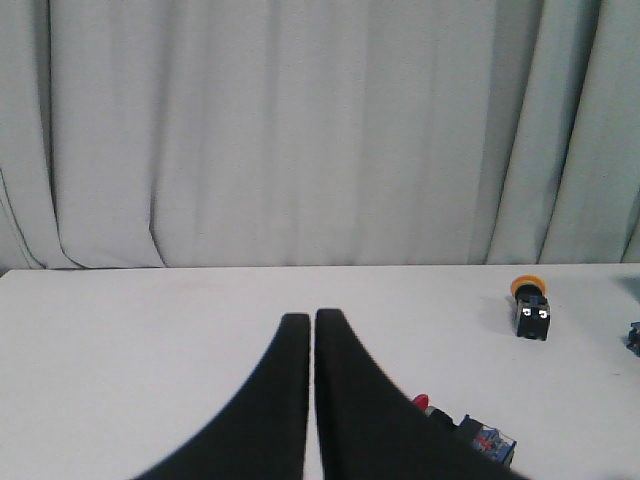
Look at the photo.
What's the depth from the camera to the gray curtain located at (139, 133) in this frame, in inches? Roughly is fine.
I'd estimate 23 inches.
